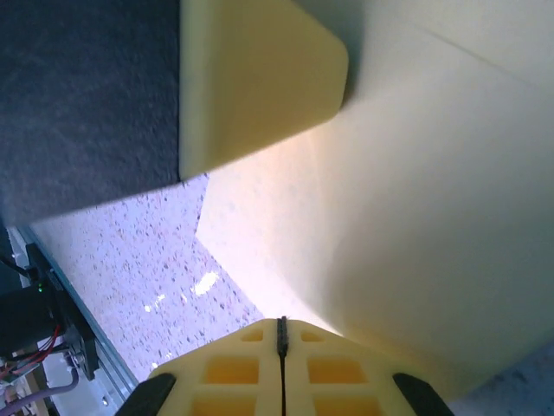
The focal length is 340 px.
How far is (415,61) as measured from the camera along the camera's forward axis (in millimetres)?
66

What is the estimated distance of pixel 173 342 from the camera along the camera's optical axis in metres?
0.19

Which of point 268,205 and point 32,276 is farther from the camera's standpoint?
point 32,276

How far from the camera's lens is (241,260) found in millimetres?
123

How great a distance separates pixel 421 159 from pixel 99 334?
341 mm

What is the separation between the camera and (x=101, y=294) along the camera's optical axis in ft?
0.89

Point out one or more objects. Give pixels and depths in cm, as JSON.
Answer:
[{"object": "paper", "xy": [433, 217], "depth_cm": 7.1}]

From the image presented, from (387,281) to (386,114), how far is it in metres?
0.04

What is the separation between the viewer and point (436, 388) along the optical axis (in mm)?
80

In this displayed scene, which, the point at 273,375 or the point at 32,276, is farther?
the point at 32,276

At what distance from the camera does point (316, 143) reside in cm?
8.7

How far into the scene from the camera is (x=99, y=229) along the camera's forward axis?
0.23 metres

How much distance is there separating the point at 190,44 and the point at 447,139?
4.9cm

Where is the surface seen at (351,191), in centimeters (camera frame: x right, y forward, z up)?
(1.8, 8.3, 0.5)

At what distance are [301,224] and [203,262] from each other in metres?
0.06

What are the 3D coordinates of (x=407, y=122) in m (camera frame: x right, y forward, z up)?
(0.027, 0.070, 0.018)

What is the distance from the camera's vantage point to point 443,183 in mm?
68

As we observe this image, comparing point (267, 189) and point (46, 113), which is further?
point (267, 189)
